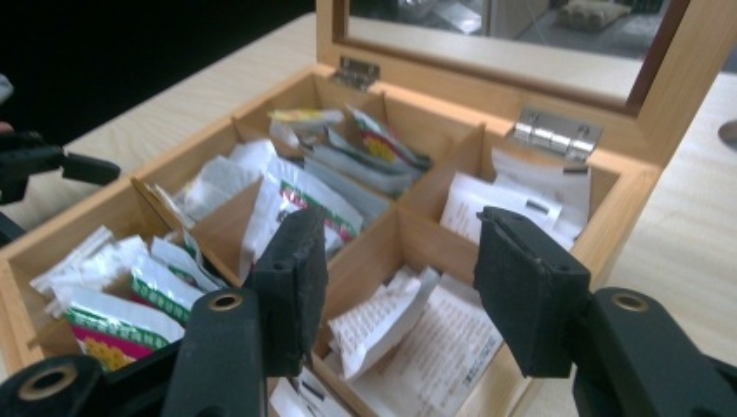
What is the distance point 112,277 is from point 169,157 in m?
0.081

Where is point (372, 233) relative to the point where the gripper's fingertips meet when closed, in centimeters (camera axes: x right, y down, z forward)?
(-0.7, 0.4, 4.7)

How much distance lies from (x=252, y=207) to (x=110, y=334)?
0.266ft

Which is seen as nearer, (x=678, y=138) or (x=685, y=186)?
(x=678, y=138)

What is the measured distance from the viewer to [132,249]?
0.179 meters

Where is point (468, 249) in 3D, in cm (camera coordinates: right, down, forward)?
(4.0, 1.6, 14.9)

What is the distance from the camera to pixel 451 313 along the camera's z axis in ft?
0.509

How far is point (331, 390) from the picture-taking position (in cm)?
12.1

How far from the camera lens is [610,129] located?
0.165 m

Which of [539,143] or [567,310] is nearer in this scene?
[567,310]

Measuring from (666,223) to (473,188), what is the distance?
0.436 feet

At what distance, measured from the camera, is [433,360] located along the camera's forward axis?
14.5 cm

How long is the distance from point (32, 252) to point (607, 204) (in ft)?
0.882

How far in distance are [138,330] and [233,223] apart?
0.064 metres

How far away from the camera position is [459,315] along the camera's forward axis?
15.4cm

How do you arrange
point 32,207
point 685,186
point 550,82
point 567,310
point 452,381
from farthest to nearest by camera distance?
1. point 32,207
2. point 685,186
3. point 550,82
4. point 452,381
5. point 567,310

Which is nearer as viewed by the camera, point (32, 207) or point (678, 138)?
point (678, 138)

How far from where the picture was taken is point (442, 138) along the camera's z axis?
217 mm

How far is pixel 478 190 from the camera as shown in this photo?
0.183 m

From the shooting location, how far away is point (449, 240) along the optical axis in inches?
6.06

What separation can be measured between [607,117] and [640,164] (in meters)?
0.024

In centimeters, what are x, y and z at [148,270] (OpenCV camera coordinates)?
(-9.3, 2.6, 15.9)

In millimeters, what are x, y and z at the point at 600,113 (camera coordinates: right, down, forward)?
(103, -42, 166)

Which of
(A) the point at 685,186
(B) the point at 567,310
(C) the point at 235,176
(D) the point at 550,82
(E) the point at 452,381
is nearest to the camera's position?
(B) the point at 567,310

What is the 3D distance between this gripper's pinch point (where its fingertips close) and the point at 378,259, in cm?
6.1

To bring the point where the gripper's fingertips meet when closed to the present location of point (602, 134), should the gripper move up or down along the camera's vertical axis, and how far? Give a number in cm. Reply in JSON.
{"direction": "up", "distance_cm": 4.0}

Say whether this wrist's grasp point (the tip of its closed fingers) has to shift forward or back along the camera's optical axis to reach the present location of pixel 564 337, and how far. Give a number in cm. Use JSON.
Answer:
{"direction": "back", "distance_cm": 4.1}
